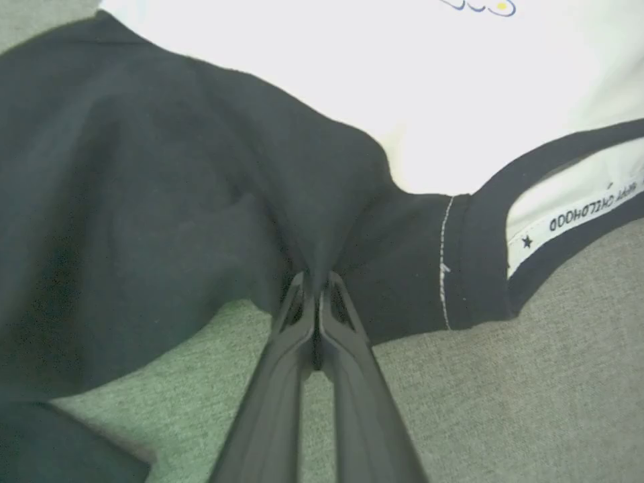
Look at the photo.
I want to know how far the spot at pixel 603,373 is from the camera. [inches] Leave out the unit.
5.3

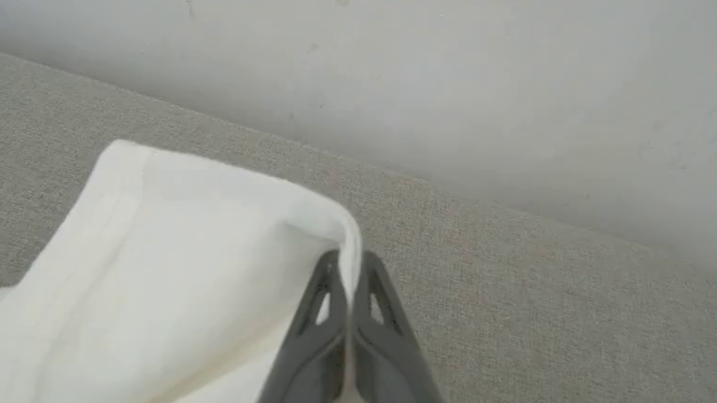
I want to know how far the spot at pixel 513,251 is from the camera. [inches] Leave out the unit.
12.5

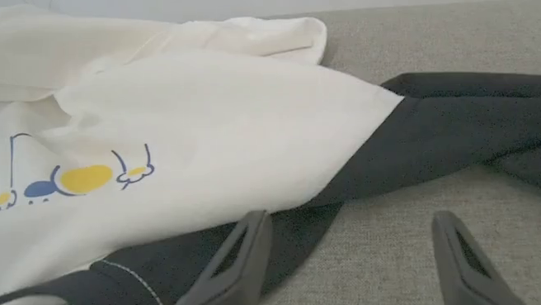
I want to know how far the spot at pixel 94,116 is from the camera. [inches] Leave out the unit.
9.9

